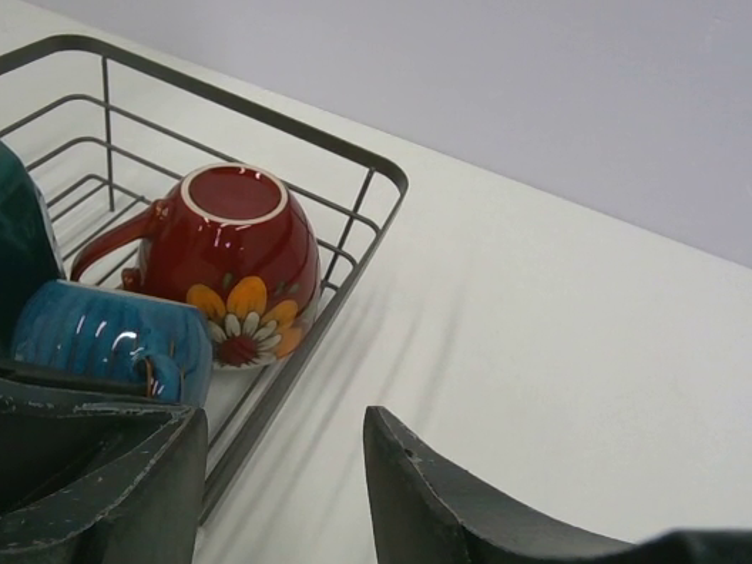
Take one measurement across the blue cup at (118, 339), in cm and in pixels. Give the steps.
Actual span ~ 8.1 cm
Edges: (20, 317), (212, 361)
Span in the image = sqrt((212 - 20)**2 + (361 - 317)**2) = 197 px
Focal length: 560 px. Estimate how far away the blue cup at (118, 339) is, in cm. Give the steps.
Distance = focal length * actual span / span in the image = 560 * 8.1 / 197 = 23.0 cm
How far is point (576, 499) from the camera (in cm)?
33.1
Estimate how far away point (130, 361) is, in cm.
21.5
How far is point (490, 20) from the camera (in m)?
0.46
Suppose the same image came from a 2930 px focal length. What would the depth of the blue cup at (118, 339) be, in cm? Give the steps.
Distance = focal length * actual span / span in the image = 2930 * 8.1 / 197 = 120.5 cm
